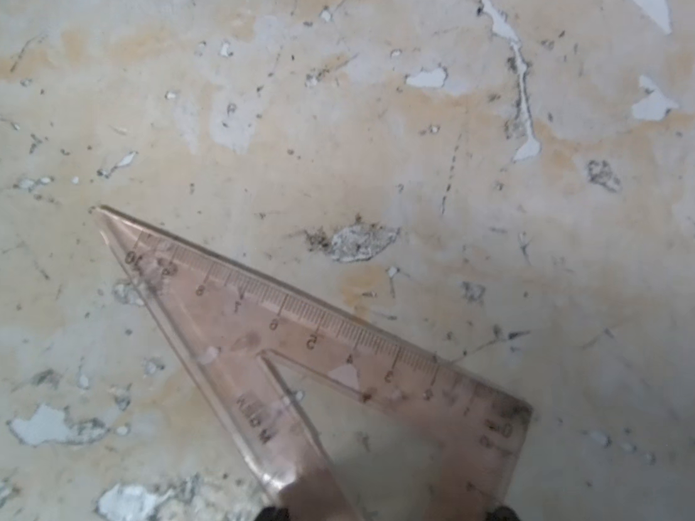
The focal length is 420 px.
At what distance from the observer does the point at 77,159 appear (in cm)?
11.8

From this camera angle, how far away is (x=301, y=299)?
0.103 m

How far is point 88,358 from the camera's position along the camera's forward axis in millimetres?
107

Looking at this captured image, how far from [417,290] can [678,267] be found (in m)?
0.064

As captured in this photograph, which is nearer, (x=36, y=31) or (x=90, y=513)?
(x=90, y=513)

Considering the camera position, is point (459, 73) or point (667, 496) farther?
point (459, 73)

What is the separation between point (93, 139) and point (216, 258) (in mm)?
46

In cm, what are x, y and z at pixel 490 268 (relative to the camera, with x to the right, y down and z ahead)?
(3.6, 0.2, 10.2)

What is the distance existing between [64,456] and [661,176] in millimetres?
160

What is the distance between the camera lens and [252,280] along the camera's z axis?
0.349 feet

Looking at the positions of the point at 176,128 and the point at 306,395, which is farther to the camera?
the point at 176,128

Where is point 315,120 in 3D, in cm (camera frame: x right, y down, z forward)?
(-0.8, -3.4, 11.4)

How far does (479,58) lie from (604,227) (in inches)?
2.07

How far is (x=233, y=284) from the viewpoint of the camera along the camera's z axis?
4.19 inches

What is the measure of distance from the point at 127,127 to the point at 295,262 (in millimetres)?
57

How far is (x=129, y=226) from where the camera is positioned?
4.45 inches

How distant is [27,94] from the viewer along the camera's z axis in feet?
0.406

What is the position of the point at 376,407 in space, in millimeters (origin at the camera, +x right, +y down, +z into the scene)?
(7, 32, 95)

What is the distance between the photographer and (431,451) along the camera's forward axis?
0.300ft

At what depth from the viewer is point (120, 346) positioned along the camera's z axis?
0.350 feet

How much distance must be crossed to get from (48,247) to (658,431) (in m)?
0.155
